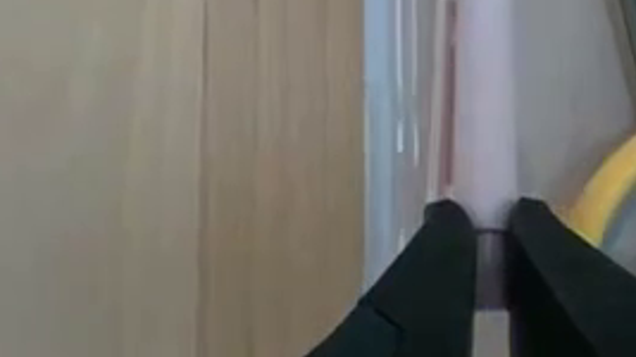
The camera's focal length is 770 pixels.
depth at the spot at pixel (177, 141) - 13.7 cm.
the spot at pixel (284, 143) distance from lens - 13.6 cm.
the spot at pixel (29, 89) / the spot at pixel (177, 141) distance - 2.6 cm.
straight-line distance the spot at pixel (308, 17) to the spot at pixel (108, 353) - 6.6 cm.
depth gap the spot at pixel (108, 353) vs the spot at pixel (532, 203) - 2.6 cm.
lens-to-spot at pixel (29, 89) distance - 13.7 cm.
camera depth of the spot at pixel (15, 315) - 13.4 cm.
